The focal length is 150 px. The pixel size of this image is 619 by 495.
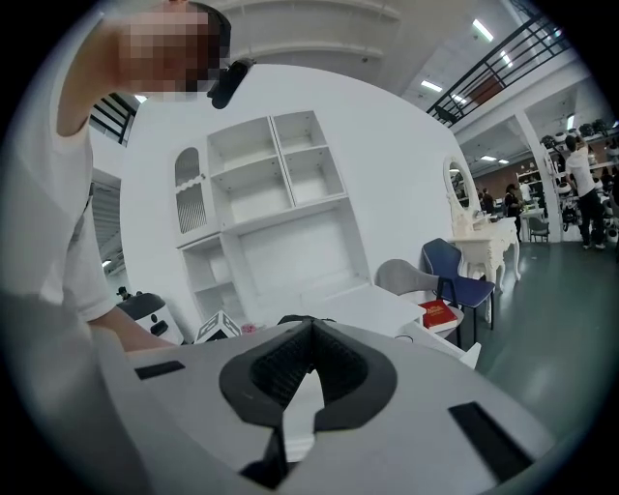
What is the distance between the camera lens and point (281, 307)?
31.62 inches

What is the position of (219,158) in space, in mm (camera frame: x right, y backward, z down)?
(-636, -804, -618)

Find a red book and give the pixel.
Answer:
(440,312)

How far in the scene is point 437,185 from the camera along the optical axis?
3.567ft

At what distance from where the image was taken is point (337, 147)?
964mm

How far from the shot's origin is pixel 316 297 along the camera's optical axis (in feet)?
2.641

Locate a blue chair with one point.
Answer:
[455,271]

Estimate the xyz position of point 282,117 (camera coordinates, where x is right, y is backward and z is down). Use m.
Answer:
(-0.180, -0.714, -0.811)

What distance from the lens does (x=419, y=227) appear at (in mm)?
1059

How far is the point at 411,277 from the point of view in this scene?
94.6 centimetres

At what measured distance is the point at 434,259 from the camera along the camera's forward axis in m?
0.981

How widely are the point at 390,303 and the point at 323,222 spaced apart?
0.635 metres

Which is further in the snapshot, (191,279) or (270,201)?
(270,201)

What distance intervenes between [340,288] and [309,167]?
2.655 feet

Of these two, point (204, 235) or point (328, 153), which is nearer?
point (204, 235)

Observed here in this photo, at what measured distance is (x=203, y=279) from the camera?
2.557 feet

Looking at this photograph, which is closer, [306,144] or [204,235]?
[204,235]

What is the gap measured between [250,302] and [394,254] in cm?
105.3

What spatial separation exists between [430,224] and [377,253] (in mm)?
629
